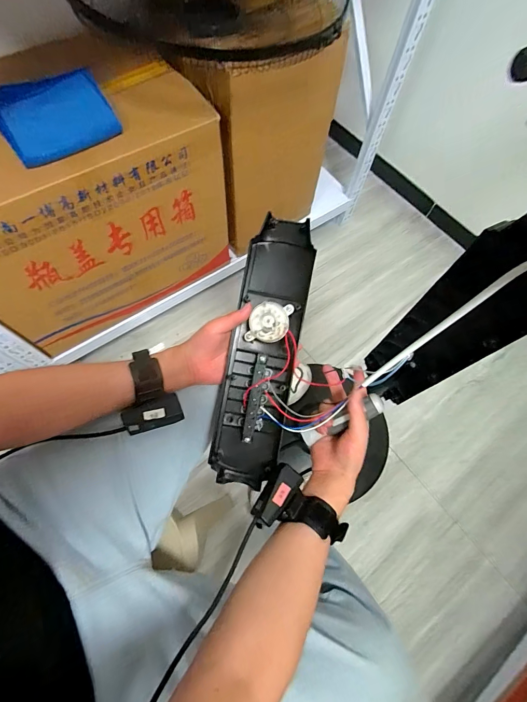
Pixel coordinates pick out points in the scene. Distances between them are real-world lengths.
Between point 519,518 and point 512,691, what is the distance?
432mm

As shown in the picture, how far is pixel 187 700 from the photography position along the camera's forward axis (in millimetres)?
259

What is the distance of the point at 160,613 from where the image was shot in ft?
1.236

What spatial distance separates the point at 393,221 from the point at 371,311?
463 mm

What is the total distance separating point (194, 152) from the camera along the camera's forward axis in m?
0.682

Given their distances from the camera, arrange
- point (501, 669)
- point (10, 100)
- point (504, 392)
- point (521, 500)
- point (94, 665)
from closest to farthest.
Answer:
point (94, 665)
point (10, 100)
point (501, 669)
point (521, 500)
point (504, 392)

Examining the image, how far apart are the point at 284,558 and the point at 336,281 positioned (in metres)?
1.059

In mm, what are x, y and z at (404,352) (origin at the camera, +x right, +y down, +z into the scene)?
(161, 2, 383)

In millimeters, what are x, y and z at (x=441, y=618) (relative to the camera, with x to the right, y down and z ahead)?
(478, 718, 899)

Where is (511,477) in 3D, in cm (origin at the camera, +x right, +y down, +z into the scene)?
(79.2, 40.5, 107.1)

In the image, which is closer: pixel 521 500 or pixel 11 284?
pixel 11 284

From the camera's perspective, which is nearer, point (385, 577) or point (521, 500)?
point (385, 577)

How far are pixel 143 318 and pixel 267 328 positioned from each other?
2.364ft

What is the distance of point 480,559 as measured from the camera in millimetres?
950

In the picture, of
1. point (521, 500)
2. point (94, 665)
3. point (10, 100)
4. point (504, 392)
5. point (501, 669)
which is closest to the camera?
point (94, 665)

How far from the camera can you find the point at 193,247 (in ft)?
2.990

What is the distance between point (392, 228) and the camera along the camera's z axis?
1374 mm

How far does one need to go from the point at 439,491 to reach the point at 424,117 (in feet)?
4.319

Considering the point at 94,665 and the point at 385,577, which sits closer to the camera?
the point at 94,665

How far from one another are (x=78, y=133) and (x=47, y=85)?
0.447 feet

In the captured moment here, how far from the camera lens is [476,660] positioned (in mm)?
888

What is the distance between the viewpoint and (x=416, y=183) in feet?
4.580

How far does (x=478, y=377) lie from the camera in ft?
3.765
